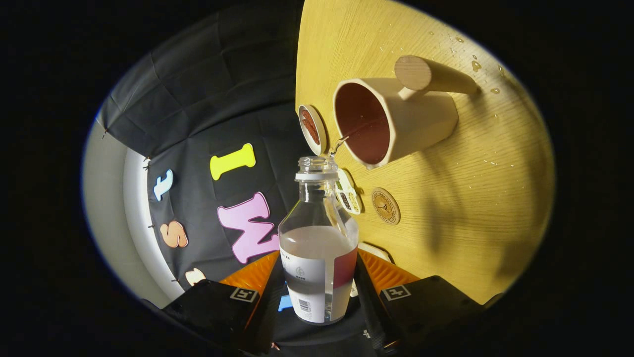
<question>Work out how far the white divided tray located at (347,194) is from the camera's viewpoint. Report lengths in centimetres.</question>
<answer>46.4 centimeters.</answer>
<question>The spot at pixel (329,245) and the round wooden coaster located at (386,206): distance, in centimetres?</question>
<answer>25.1 centimeters.</answer>
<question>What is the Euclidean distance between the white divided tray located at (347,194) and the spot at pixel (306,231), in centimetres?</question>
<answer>37.2 centimeters.</answer>
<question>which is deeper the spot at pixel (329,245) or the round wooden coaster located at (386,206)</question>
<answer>The round wooden coaster located at (386,206).</answer>
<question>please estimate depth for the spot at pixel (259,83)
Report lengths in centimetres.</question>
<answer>69.4 centimeters.</answer>
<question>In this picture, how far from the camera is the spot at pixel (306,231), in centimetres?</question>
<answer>10.2 centimeters.</answer>
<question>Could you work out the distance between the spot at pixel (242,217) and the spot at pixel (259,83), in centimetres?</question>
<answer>84.4 centimeters.</answer>
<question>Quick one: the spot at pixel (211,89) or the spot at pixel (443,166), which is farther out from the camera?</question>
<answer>The spot at pixel (211,89).</answer>
